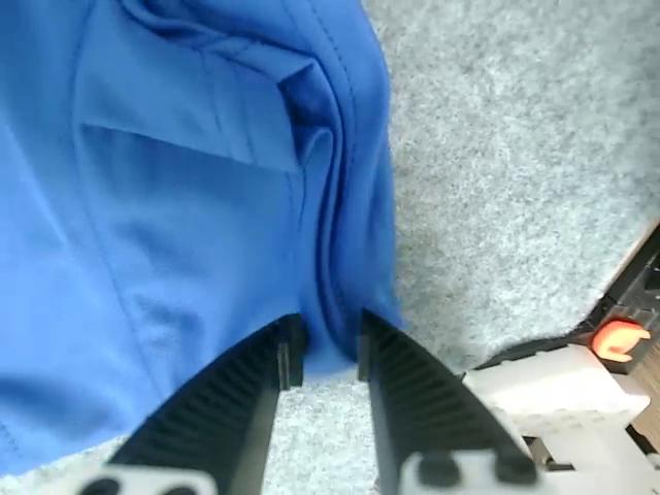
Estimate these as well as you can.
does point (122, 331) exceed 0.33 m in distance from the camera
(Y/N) N.
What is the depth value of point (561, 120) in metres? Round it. Approx. 0.15 m.
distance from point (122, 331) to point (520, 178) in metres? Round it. Approx. 0.14 m.
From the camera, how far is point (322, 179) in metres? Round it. Approx. 0.13 m.
